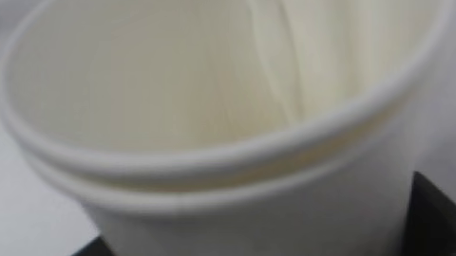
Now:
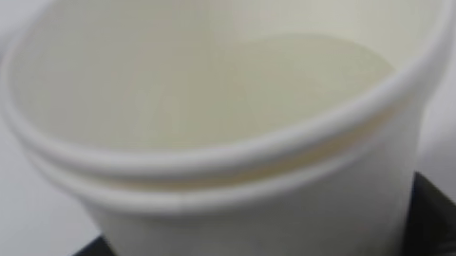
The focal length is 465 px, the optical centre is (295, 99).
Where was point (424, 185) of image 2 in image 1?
on the gripper
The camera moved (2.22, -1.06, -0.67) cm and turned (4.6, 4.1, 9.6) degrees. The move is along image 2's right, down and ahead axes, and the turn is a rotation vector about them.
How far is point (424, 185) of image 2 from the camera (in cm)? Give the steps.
In image 1: it moves with the camera, so can't triangulate
Depth by eye: about 10.6 cm
